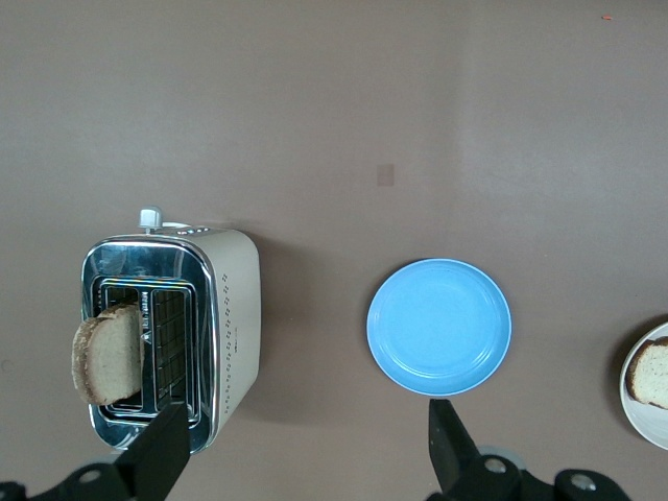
**Question:** please estimate depth for the slice at pixel column 108, row 347
Give it in cm. Digits only.
**Answer:** 41.8

**Question:** please estimate depth for the toaster
Give it in cm. Digits only.
**Answer:** 42.2

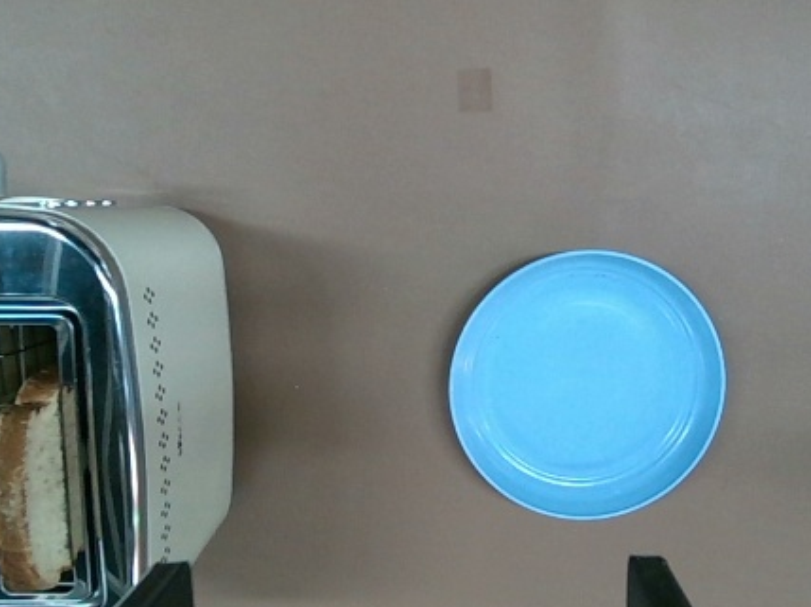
**Question:** please estimate depth for the blue plate
Give it in cm. Digits only.
**Answer:** 54.1

**Question:** please estimate depth for the toaster
Give it in cm. Digits only.
**Answer:** 35.0

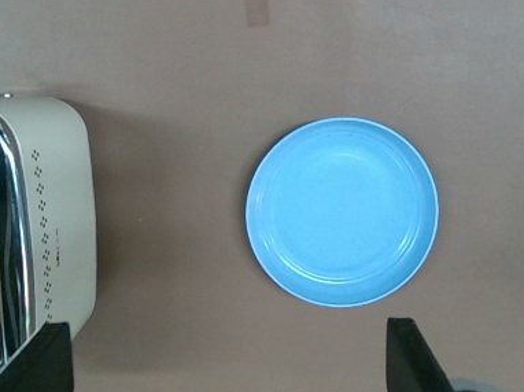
**Question:** please estimate depth for the blue plate
Give it in cm. Digits only.
**Answer:** 56.4

